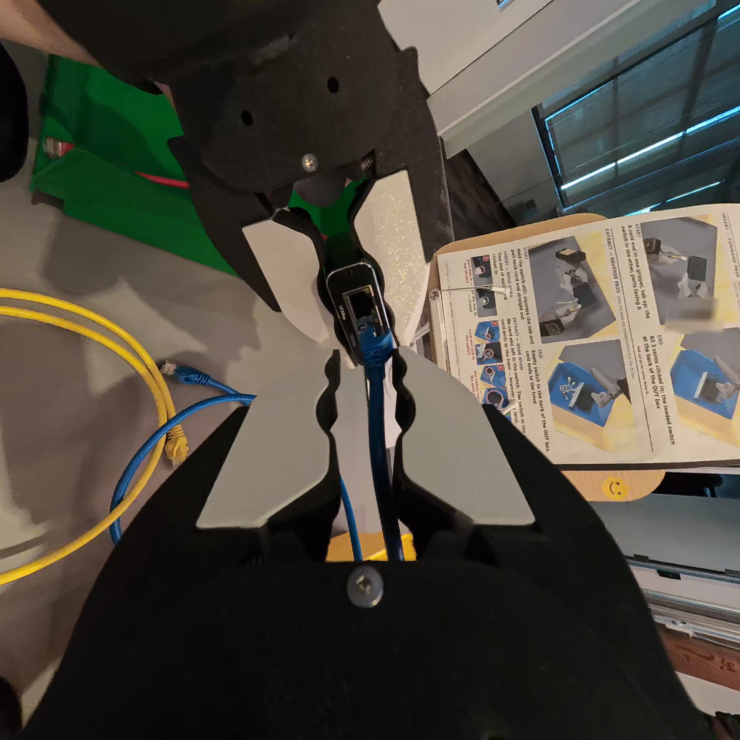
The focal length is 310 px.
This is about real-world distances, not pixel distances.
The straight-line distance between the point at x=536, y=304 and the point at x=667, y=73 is 479.5 cm.
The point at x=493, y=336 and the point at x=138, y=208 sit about 37.6 cm from each other.
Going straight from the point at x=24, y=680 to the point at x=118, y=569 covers 27.0 cm.
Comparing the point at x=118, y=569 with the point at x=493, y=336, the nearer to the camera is the point at x=118, y=569.
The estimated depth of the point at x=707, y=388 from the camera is 33.5 cm.
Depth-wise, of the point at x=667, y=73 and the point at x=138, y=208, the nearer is the point at x=138, y=208.
